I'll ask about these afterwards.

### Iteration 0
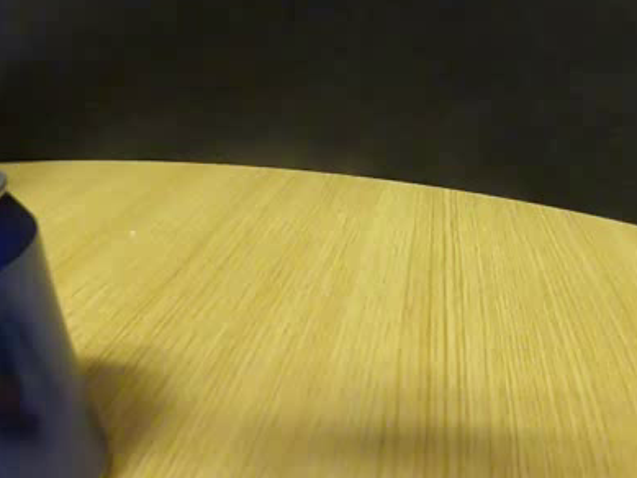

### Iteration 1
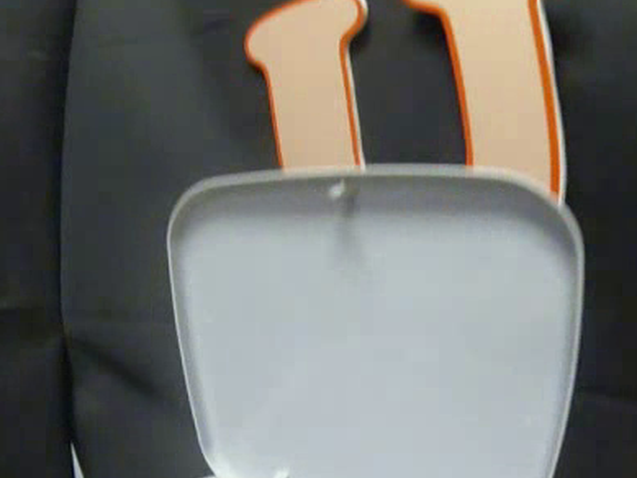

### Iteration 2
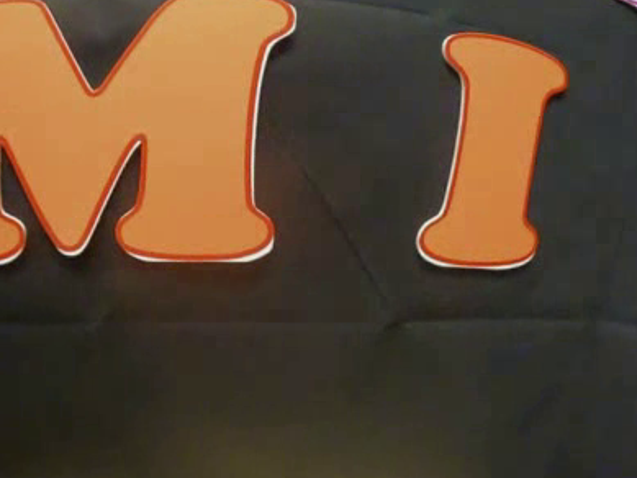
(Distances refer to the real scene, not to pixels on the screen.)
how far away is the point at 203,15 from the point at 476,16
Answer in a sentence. They're about 0.34 metres apart.
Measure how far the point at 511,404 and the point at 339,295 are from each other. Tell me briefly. approx 0.36 metres
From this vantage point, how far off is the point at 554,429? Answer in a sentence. The camera is 0.77 metres from the point at 554,429.
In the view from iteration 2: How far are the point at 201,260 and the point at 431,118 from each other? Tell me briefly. ~0.34 metres
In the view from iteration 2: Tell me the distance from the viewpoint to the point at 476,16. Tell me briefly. Roughly 0.62 metres.
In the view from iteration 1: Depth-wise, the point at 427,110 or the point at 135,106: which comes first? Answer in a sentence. The point at 427,110 is closest.
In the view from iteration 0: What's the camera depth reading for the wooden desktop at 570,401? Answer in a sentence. It's 0.24 metres away.
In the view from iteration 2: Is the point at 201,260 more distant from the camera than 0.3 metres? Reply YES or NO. YES
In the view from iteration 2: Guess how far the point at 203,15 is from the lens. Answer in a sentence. Its depth is about 0.54 metres.
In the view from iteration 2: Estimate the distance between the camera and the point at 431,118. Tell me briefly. Depth: 0.63 metres.
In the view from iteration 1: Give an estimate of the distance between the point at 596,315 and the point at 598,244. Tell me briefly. approx 0.07 metres
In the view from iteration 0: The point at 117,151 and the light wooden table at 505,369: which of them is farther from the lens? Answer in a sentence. The point at 117,151 lies farther out.
